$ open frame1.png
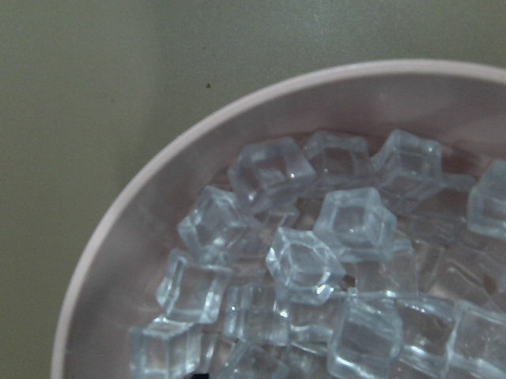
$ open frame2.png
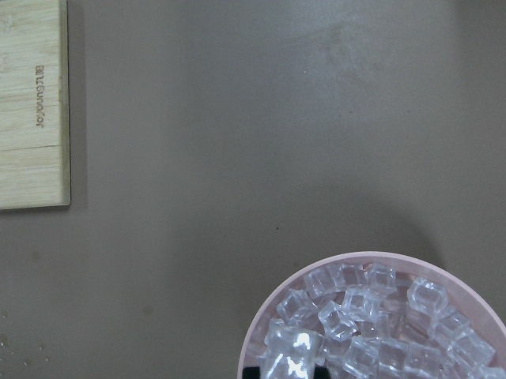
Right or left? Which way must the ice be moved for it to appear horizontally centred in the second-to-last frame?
left

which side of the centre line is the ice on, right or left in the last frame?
right

